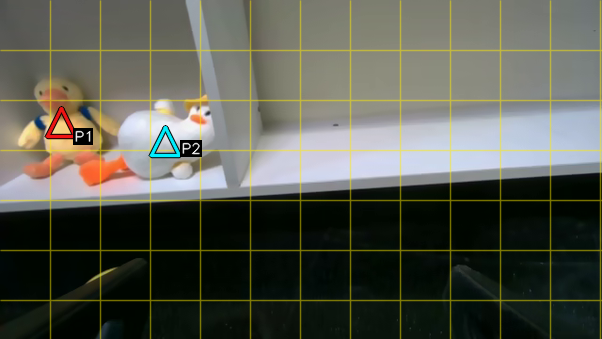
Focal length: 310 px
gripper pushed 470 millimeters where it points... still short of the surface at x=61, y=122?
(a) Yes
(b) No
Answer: (b) No
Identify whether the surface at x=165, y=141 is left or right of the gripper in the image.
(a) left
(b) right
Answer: (a) left
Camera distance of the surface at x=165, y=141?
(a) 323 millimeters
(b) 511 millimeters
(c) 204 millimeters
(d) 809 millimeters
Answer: (a) 323 millimeters
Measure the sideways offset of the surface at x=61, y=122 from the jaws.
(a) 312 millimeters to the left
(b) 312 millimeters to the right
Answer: (a) 312 millimeters to the left
